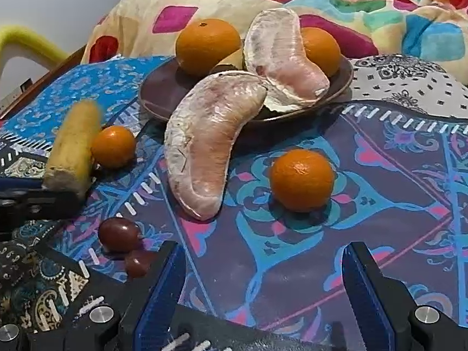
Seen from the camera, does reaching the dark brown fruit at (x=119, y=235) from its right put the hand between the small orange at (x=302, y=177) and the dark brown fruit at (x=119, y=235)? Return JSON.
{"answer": "yes"}

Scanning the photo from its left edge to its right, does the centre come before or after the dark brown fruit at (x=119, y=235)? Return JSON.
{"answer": "after"}

